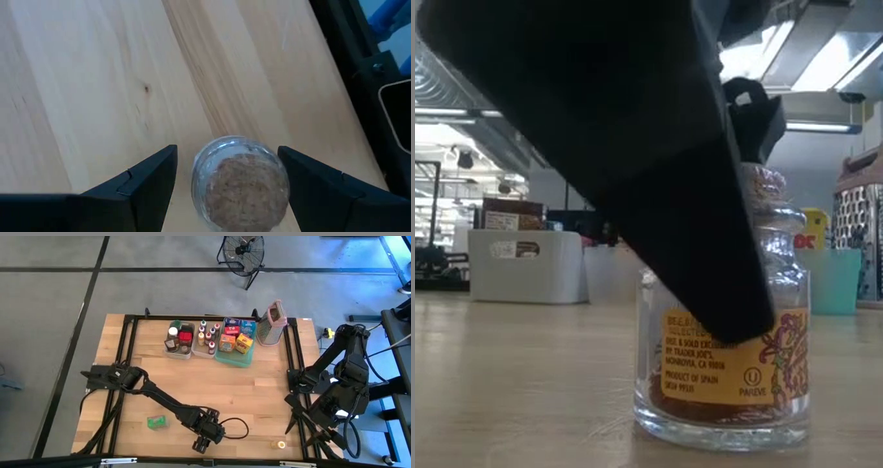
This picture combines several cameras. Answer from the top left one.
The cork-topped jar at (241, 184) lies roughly 38 mm from the fingertips.
